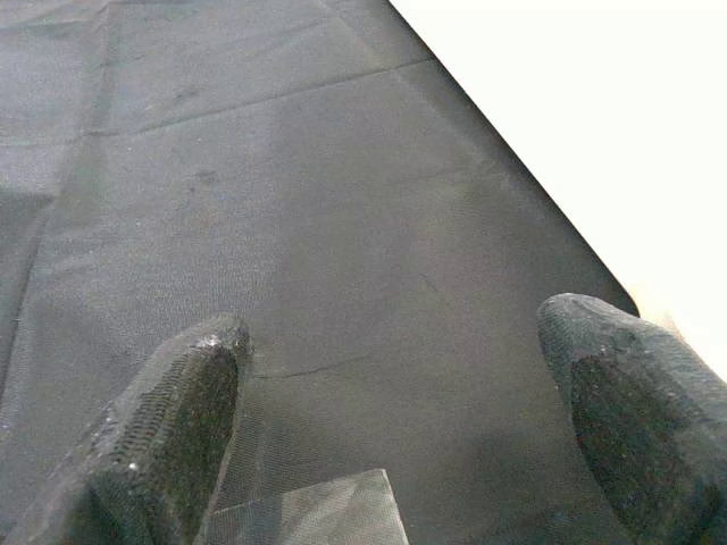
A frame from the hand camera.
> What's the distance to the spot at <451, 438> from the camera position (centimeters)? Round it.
I'd say 11 cm.
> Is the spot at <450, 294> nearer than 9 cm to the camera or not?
nope
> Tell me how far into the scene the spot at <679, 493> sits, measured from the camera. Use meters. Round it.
Somewhere near 0.06 m.
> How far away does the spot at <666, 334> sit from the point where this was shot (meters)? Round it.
I'd say 0.07 m.
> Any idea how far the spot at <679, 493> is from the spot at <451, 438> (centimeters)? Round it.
~6 cm
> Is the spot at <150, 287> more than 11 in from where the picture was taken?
nope
